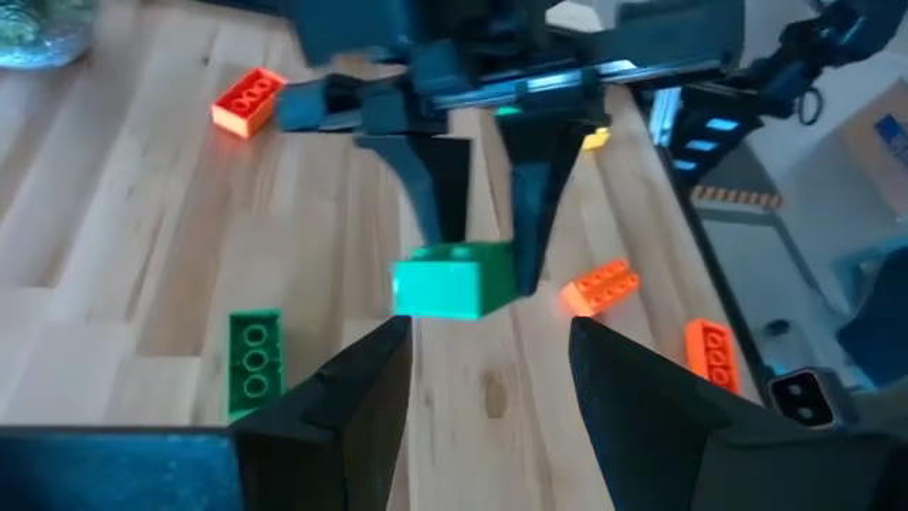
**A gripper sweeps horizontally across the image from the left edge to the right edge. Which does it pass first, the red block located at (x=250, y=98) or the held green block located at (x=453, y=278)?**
the red block

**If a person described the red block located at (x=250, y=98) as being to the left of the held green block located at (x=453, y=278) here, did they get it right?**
yes

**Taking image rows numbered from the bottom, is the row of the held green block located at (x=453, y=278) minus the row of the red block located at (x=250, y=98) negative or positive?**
negative

